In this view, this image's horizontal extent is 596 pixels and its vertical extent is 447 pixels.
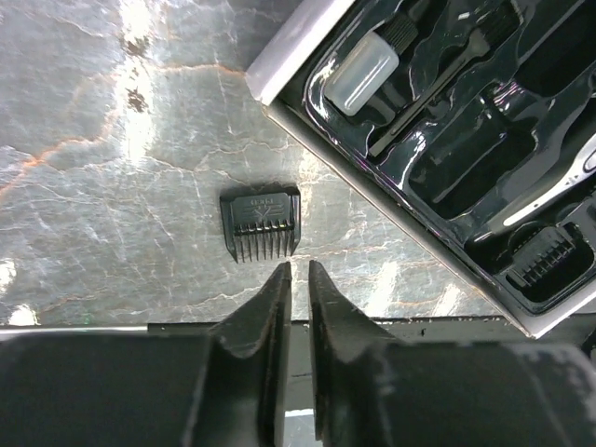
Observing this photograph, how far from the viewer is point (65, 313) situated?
0.25 meters

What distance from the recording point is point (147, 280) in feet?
0.81

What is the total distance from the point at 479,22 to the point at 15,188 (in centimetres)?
24.3

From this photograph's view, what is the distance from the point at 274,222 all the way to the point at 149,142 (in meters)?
0.09

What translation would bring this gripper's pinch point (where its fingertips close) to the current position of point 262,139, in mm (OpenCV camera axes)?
(-22, -68, 62)

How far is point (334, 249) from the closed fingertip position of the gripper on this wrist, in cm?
11.8

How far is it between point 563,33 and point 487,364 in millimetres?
223

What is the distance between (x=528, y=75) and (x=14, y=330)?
349 millimetres

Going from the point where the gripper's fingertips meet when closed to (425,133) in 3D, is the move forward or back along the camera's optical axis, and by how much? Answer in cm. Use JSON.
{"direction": "forward", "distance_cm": 2.2}

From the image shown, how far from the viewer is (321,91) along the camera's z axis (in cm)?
15.0

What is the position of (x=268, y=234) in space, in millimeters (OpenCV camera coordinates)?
(-22, 6, 235)

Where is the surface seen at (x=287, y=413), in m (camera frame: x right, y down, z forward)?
(-0.016, 0.183, 0.352)

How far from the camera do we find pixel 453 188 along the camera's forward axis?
0.21 metres

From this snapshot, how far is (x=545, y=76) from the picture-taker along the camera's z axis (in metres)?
0.18

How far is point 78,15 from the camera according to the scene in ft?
0.53

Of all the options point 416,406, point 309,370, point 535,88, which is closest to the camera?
point 416,406

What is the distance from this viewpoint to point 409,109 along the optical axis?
16.4 centimetres

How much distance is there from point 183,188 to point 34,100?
82 millimetres

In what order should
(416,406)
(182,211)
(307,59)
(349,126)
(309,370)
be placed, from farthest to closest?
(309,370) > (182,211) > (349,126) > (307,59) > (416,406)

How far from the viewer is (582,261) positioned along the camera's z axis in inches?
9.92

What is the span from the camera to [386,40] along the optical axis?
0.15 metres

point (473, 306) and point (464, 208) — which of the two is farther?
point (473, 306)

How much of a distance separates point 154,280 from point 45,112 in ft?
0.39

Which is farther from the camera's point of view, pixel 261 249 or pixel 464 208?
pixel 261 249

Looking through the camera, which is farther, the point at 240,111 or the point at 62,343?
the point at 240,111

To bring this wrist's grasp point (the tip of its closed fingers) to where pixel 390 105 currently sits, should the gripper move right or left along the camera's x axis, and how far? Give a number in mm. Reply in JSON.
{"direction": "right", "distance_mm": 41}

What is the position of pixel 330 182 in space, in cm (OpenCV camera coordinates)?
(1.7, -2.7, 23.5)
